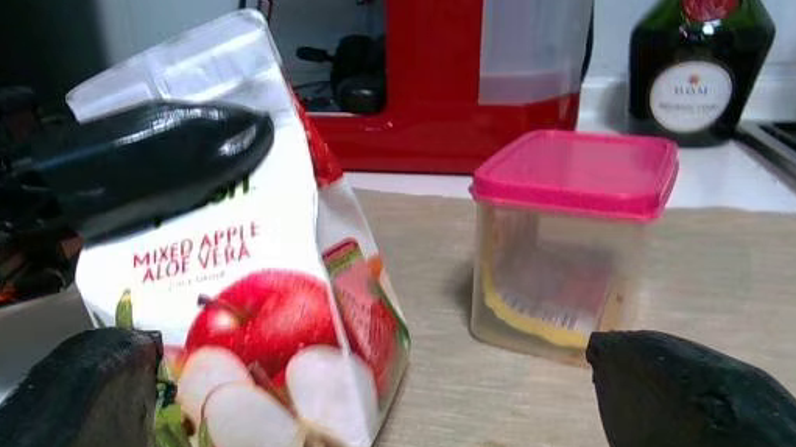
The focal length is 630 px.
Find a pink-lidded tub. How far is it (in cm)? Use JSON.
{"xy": [569, 246], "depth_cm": 21.8}
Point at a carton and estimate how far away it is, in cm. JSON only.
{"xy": [276, 310], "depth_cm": 16.2}
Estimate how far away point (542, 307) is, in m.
0.225
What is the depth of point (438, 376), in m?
0.216
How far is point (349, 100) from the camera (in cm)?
47.6
